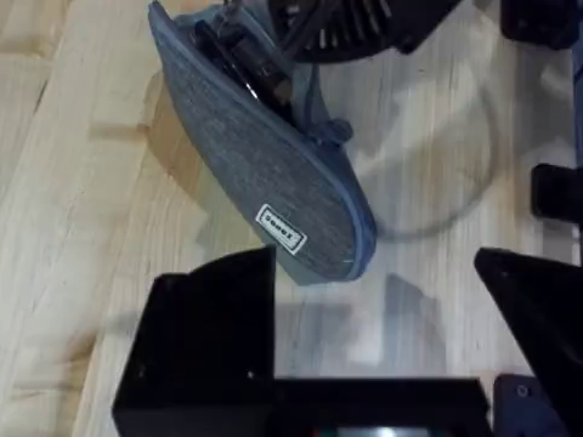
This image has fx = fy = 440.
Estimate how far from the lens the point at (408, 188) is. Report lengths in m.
0.364 meters

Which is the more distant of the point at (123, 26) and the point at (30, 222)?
The point at (123, 26)

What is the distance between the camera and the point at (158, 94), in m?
0.361 meters

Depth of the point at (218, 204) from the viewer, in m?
0.340 meters

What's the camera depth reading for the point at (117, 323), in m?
0.306 meters

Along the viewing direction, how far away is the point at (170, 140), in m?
0.351 meters

